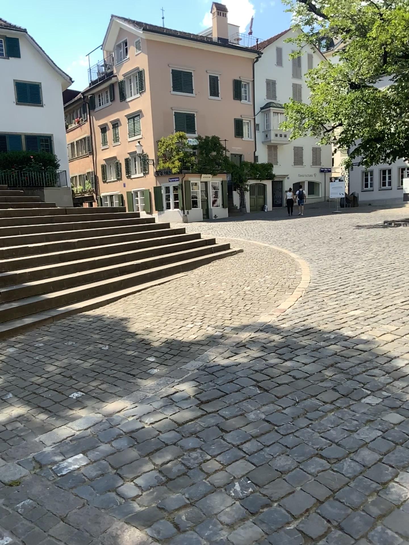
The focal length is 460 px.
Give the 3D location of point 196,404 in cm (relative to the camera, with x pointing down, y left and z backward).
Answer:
(96, 7, -328)

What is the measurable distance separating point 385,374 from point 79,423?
2.35 meters

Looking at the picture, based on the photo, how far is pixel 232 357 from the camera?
4.20 m

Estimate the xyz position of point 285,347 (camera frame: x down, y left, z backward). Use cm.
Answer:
(74, -77, -440)

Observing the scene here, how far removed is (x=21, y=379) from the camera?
12.7 ft

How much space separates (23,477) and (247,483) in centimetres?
123

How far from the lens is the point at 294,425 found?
2910mm

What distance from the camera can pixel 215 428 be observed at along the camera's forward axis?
115 inches

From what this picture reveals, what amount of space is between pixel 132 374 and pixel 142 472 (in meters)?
1.46

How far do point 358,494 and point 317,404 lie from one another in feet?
3.13

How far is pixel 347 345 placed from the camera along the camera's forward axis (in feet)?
14.2

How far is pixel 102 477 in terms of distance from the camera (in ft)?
8.11

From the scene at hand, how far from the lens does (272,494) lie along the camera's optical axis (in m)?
2.28

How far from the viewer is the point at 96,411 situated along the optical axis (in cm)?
327

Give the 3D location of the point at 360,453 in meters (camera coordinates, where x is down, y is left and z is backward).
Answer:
(1.03, -0.87, -2.57)

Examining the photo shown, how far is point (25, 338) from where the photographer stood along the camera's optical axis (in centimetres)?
487
